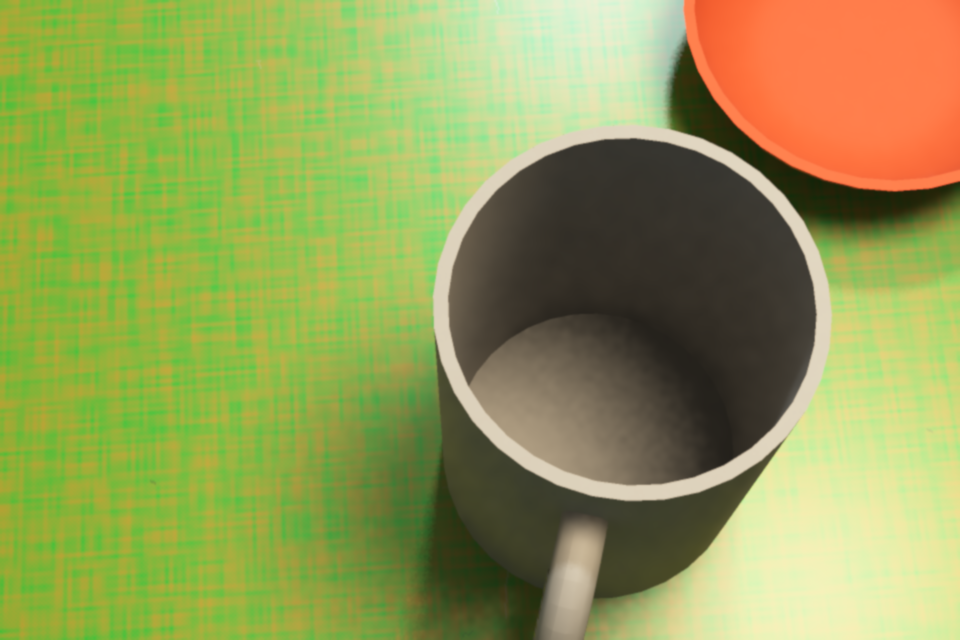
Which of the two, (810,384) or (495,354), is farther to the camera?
(495,354)

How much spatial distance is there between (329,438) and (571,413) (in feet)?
0.214

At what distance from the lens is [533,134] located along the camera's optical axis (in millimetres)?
465

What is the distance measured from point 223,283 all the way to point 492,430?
15.4 centimetres

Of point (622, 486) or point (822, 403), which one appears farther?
point (822, 403)

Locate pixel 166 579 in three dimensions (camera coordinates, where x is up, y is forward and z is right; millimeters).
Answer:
(-68, 422, -82)

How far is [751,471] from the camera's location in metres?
0.322

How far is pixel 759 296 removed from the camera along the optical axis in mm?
369

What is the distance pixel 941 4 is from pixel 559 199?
17.4 centimetres

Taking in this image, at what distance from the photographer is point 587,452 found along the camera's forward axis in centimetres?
43.0

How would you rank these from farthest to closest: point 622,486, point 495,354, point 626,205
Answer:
point 495,354 → point 626,205 → point 622,486

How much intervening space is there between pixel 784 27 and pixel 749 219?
14.2 centimetres

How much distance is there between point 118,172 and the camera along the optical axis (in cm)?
46.0

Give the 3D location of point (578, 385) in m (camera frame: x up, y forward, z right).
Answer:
(-0.018, 0.436, 0.026)

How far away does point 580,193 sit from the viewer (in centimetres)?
36.3

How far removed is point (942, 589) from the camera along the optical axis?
1.385 feet

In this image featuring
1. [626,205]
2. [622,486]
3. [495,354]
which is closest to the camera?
[622,486]

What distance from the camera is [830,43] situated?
0.470 metres

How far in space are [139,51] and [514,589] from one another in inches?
7.50

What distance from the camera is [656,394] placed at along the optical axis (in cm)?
43.5

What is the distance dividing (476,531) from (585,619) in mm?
91

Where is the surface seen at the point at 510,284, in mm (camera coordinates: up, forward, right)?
(9, 398, 7)
